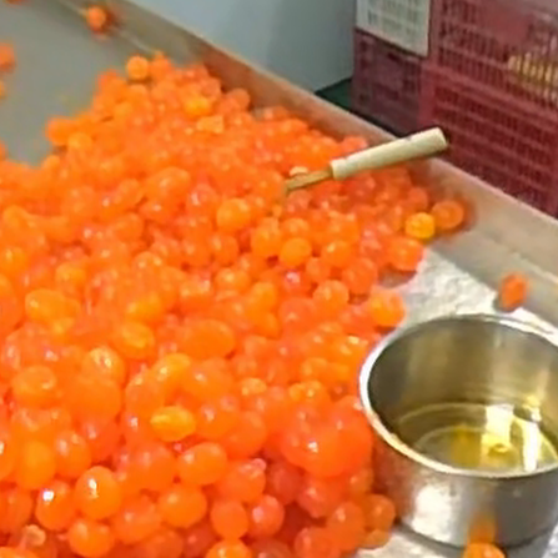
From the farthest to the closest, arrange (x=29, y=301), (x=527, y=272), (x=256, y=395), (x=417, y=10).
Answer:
(x=417, y=10) → (x=527, y=272) → (x=29, y=301) → (x=256, y=395)

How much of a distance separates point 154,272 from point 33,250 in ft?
0.401

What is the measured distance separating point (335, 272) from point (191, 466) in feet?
0.982

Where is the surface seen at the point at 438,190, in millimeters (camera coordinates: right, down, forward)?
(149, -82, 978)

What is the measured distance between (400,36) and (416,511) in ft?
7.402

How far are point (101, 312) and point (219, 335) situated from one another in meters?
0.091

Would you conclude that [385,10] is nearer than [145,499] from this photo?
No

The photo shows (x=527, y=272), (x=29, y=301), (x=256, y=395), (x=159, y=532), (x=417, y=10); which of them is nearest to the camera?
(x=159, y=532)

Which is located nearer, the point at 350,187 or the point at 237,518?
the point at 237,518

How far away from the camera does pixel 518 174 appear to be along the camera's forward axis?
2.512m

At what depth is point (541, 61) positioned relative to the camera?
7.620ft

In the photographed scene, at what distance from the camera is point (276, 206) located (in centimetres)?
93.4

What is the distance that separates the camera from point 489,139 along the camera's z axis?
252.1 cm

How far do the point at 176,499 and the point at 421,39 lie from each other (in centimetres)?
229.4

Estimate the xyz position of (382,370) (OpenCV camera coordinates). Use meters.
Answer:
(0.072, 0.064, 0.711)

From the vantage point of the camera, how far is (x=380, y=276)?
88.8cm

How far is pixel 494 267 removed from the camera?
36.05 inches

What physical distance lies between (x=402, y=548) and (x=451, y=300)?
0.885 feet

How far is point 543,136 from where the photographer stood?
240.3 centimetres

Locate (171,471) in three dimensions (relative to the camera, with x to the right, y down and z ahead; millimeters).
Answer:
(-67, 120, 614)

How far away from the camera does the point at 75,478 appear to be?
61.5cm

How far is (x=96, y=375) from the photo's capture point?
2.213 ft

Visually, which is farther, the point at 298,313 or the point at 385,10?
the point at 385,10
